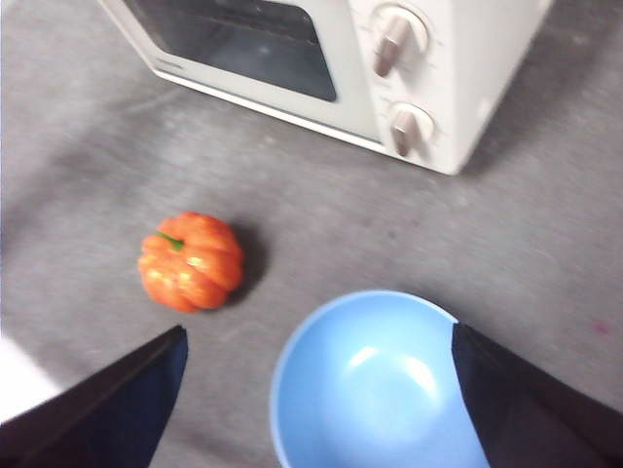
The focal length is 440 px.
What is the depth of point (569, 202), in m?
0.339
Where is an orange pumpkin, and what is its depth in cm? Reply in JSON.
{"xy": [191, 260], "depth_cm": 34.4}
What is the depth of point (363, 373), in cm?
31.2
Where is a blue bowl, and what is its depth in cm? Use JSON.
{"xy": [366, 390], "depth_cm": 30.7}
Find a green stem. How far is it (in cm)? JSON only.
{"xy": [176, 244], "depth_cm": 34.9}
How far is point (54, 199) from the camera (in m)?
0.494
